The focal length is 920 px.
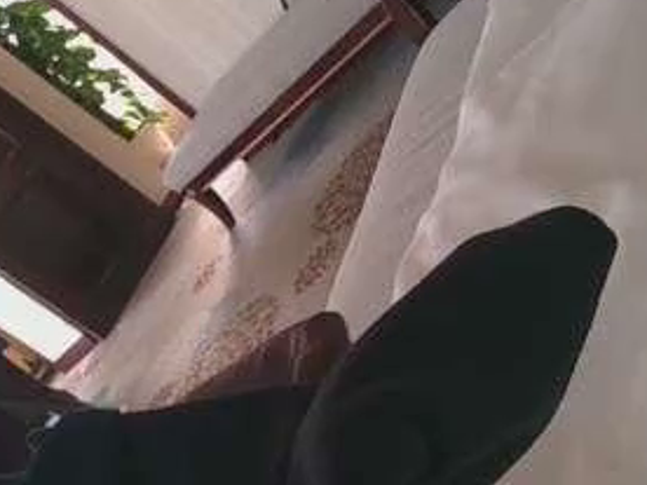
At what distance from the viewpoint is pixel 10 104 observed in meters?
4.843

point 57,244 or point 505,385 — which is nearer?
point 505,385

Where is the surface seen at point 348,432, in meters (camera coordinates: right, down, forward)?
(0.005, 0.040, 0.189)

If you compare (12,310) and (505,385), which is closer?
(505,385)

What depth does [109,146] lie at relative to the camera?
17.134 ft

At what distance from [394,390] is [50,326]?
474.1cm

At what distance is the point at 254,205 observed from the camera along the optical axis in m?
3.886

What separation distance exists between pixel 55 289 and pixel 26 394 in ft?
4.978

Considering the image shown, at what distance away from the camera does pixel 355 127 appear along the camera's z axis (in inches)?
133.95

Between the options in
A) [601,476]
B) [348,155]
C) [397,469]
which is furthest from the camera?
[348,155]

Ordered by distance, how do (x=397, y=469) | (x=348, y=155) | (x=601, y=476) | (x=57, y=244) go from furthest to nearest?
(x=57, y=244), (x=348, y=155), (x=601, y=476), (x=397, y=469)

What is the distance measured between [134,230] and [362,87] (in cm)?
184.6

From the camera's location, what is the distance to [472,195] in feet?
1.840

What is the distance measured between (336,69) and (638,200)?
2891 mm

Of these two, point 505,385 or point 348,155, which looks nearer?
point 505,385

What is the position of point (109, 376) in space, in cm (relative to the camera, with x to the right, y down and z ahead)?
(-96.6, 60.7, 409.8)

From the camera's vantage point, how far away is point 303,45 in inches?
127.97

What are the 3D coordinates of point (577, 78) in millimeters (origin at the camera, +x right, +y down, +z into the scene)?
(152, -97, 562)

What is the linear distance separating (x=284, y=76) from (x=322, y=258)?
2.816ft

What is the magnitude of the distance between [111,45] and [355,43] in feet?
5.511

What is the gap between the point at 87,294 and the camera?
4704mm

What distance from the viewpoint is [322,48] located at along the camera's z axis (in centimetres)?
320.7

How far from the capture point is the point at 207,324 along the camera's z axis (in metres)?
3.328
